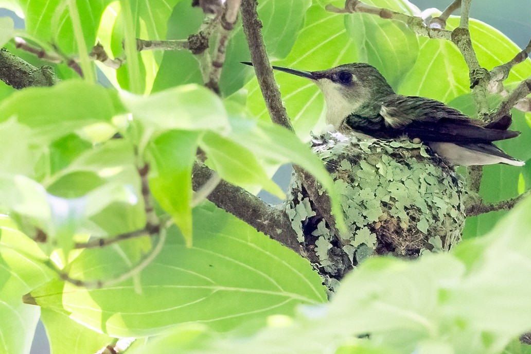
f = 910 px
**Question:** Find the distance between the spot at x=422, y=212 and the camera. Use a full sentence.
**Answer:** The spot at x=422, y=212 has a depth from the camera of 23.5 cm.

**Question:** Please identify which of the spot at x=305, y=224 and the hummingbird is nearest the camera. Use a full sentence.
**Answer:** Of the spot at x=305, y=224 and the hummingbird, the lower depth value goes to the spot at x=305, y=224.

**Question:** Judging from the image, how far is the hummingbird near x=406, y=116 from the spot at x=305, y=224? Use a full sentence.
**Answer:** The hummingbird near x=406, y=116 and the spot at x=305, y=224 are 6.6 cm apart.

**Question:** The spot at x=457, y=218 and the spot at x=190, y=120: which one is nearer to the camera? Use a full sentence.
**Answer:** In the depth comparison of the spot at x=457, y=218 and the spot at x=190, y=120, the closer one is the spot at x=190, y=120.

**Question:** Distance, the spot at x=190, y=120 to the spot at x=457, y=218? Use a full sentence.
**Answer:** Between the spot at x=190, y=120 and the spot at x=457, y=218, the distance is 11.5 cm.

